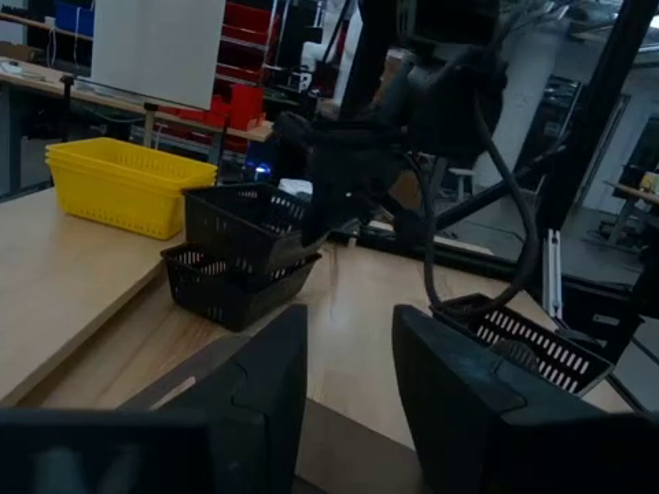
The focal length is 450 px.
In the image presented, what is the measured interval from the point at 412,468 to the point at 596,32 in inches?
185.10

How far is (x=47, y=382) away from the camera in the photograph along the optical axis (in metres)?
0.305

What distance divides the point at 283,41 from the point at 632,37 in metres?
2.925

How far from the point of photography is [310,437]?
331mm

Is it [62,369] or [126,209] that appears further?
[126,209]

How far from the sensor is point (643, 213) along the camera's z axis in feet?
12.391

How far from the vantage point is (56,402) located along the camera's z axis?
290 millimetres

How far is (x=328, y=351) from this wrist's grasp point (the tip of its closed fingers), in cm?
34.1

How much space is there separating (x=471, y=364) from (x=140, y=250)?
442 millimetres

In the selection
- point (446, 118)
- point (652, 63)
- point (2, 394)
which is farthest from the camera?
point (652, 63)

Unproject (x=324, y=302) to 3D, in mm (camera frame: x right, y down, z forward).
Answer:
(-6, 67, 536)

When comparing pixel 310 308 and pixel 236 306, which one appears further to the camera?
pixel 310 308

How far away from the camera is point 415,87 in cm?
31.0

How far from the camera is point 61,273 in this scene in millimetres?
377

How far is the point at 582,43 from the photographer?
12.984 ft

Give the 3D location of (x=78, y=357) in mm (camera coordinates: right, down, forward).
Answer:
(-194, 86, 336)

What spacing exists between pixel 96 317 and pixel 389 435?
0.247m

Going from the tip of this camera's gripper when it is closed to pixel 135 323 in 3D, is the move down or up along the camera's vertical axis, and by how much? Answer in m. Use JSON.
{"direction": "down", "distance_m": 0.049}

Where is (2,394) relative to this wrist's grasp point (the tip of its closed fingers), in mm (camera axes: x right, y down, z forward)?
(-196, 65, 139)

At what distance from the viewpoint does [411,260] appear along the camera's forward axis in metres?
0.758

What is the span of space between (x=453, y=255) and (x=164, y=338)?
1.795 feet

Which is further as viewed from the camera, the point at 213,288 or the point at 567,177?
the point at 567,177

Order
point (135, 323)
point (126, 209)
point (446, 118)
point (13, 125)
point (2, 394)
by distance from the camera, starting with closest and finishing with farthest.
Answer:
point (2, 394) → point (446, 118) → point (135, 323) → point (126, 209) → point (13, 125)

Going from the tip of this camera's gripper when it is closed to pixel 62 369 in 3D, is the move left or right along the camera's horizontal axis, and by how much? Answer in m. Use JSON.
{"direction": "left", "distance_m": 0.205}

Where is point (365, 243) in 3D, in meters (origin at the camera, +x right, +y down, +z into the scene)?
(0.061, -0.006, 0.766)

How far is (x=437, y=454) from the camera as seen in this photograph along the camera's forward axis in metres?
0.078

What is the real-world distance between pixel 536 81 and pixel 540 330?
4.270 meters
